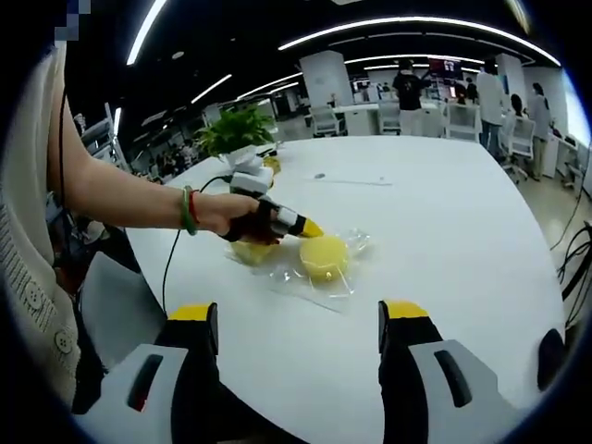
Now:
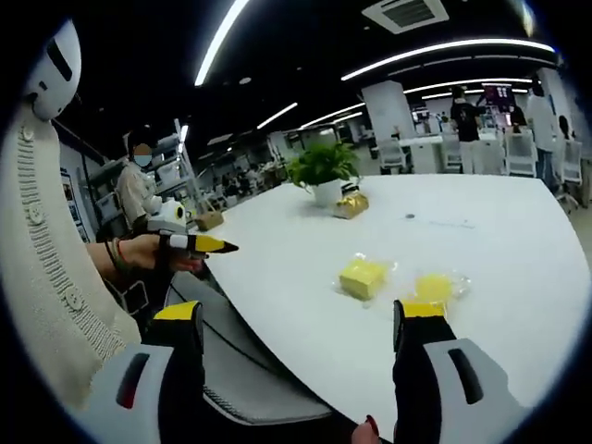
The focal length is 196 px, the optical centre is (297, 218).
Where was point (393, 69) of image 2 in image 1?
[334, 40]
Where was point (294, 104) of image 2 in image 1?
[228, 75]
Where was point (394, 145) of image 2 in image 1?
[328, 112]
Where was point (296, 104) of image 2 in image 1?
[230, 75]
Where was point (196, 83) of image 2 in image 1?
[128, 62]
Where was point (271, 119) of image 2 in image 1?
[205, 93]
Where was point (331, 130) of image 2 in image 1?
[268, 100]
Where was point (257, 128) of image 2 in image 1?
[191, 102]
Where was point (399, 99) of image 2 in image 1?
[338, 69]
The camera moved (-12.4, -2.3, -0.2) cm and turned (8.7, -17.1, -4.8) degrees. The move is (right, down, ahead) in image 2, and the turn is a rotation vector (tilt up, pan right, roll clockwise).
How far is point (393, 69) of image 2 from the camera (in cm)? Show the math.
In image 1: (334, 40)
Lens distortion: too large to triangulate
Estimated depth ≈ 359.1 cm
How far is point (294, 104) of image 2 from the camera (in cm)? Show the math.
In image 1: (228, 75)
Lens distortion: too large to triangulate
Estimated depth ≈ 501.9 cm
